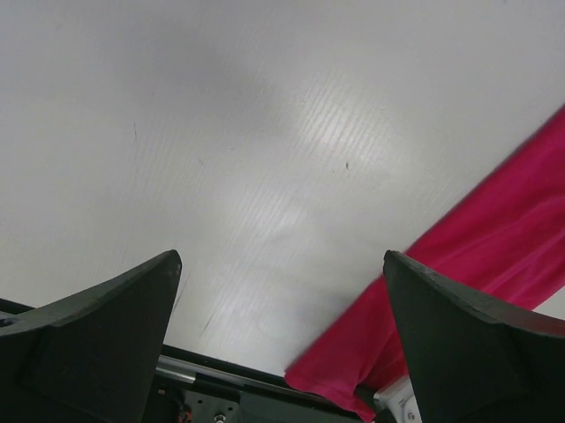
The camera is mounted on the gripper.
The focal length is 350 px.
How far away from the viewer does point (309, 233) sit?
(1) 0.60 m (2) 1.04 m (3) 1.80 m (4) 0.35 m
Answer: (4) 0.35 m
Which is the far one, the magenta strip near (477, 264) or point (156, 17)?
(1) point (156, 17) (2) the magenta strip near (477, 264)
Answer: (2) the magenta strip near (477, 264)
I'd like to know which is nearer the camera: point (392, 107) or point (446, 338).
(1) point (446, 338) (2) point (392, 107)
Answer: (1) point (446, 338)
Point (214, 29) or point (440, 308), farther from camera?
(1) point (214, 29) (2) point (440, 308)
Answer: (1) point (214, 29)
